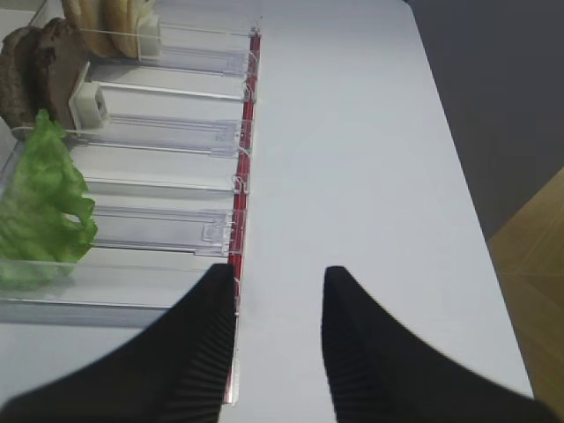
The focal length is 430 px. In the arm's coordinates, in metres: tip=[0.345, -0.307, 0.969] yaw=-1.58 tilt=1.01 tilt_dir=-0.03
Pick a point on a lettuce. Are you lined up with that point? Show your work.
Lettuce: at (48, 225)
Going straight down, the gripper lands at: (269, 413)
Gap right in the picture ≈ -0.147 m
Gap up in the picture ≈ 0.100 m
Picture right, in the arm's axes = (cos(yaw), sin(yaw)) = (cos(-1.58), sin(-1.58)) = (-0.009, -1.000)
Picture up, in the arm's axes = (-sin(yaw), cos(yaw)) = (1.000, -0.009)
Move = gap right × picture right + gap up × picture up = -0.147 × (-0.009, -1.000) + 0.100 × (1.000, -0.009) = (0.101, 0.146) m
New position = tip + move = (0.345, -0.307) + (0.101, 0.146) = (0.446, -0.161) m
Distance to move = √(0.101² + 0.146²) = 0.178 m
Lined up (within 0.02 m)? 0.178 ≥ 0.02, so no
